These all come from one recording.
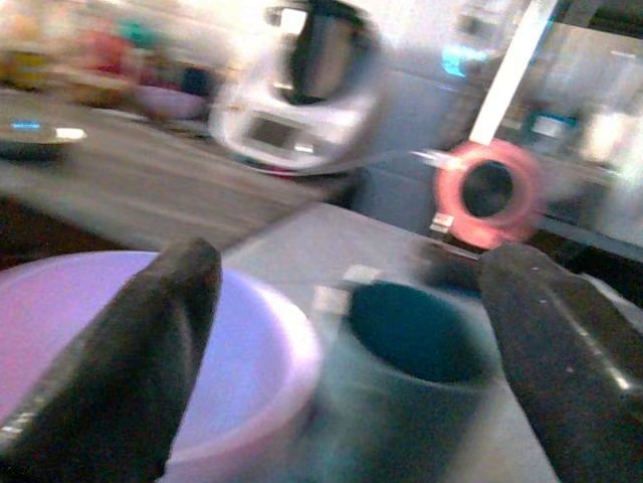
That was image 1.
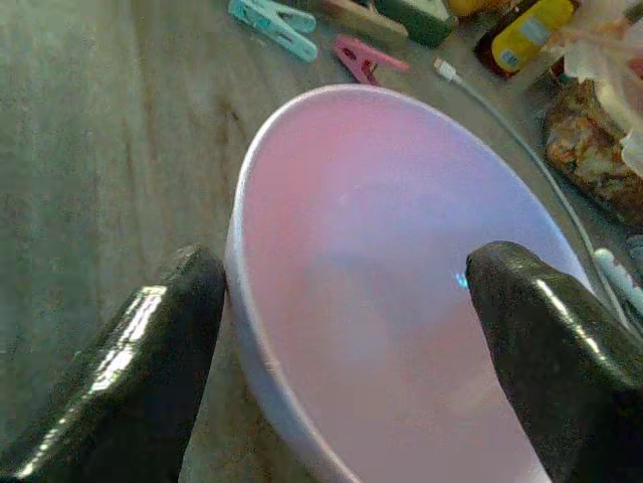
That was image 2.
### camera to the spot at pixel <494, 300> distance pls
about 0.088 metres

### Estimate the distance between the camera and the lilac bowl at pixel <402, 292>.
about 0.163 metres

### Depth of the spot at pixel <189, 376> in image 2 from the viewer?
about 0.076 metres

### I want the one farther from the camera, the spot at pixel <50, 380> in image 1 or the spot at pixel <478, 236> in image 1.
the spot at pixel <478, 236> in image 1

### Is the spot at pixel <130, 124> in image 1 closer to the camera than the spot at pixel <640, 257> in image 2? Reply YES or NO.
NO

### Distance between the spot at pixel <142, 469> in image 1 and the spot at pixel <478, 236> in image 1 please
about 0.615 metres

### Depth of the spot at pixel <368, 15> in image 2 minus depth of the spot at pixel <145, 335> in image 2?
about 0.201 metres

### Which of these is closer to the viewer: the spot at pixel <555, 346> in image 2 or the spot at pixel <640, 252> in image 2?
the spot at pixel <555, 346> in image 2

